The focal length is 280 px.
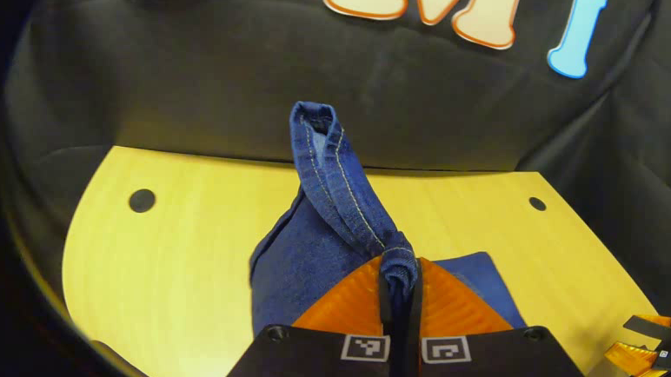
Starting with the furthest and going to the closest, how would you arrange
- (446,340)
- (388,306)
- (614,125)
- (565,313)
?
(614,125)
(565,313)
(388,306)
(446,340)

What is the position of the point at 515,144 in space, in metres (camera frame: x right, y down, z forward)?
(0.442, -0.114, 0.573)

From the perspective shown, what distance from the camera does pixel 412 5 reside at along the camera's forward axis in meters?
0.295

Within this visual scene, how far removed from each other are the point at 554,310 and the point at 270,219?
0.527 meters

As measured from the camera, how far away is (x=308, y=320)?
9.2cm

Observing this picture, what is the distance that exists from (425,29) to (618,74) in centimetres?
63.4

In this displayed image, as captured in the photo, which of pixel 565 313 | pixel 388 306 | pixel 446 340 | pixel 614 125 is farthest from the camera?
pixel 614 125

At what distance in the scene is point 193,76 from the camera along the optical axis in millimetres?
346

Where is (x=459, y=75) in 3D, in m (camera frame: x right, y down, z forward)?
(0.207, -0.221, 0.404)

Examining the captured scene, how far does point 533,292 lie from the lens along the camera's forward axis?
14.81 inches

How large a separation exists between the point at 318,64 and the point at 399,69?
128mm

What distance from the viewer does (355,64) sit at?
0.369 metres

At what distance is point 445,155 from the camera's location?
1.859 feet

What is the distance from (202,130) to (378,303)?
17.20 inches

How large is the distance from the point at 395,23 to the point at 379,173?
1.123 ft

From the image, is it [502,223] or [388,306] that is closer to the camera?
[388,306]

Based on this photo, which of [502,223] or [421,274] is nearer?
[421,274]

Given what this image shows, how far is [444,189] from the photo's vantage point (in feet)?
1.852

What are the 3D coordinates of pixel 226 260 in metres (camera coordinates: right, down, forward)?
(-0.165, 0.122, 0.378)

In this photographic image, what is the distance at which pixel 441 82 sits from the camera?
1.357 ft

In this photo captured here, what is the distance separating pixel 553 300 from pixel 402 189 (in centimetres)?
39.8

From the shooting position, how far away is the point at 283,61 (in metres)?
0.349

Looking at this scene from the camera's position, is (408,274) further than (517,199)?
No
